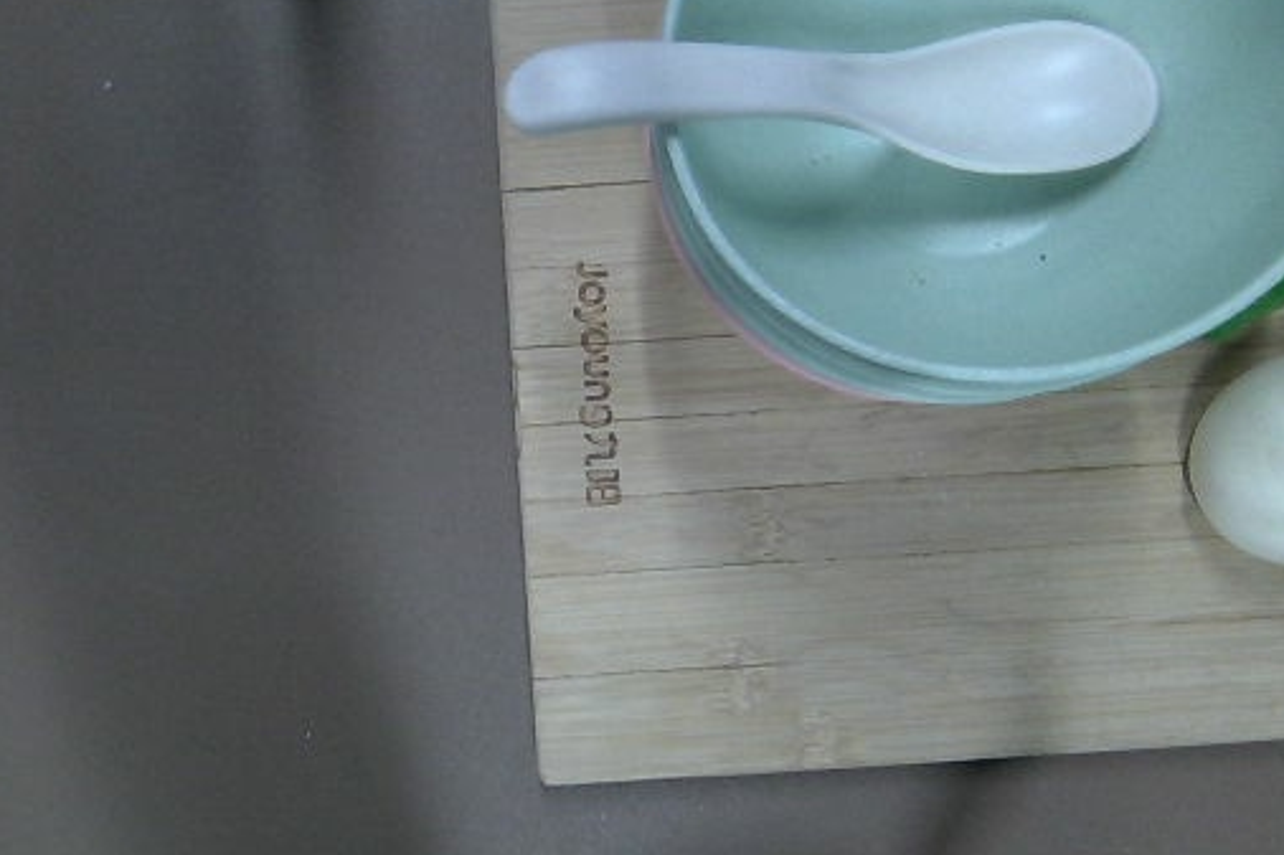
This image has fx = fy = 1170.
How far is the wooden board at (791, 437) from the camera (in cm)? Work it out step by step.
Physical span ≈ 19.9 cm
Opposite edges: (517, 454), (1196, 414)
Apparent span = √((1196 - 517)² + (454 - 414)²) = 680 px
Distance = focal length · physical span / apparent span = 1170 · 19.9 / 680 = 34.2 cm
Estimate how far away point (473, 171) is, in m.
0.350
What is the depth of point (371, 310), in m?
0.354
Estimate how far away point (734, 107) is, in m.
0.243
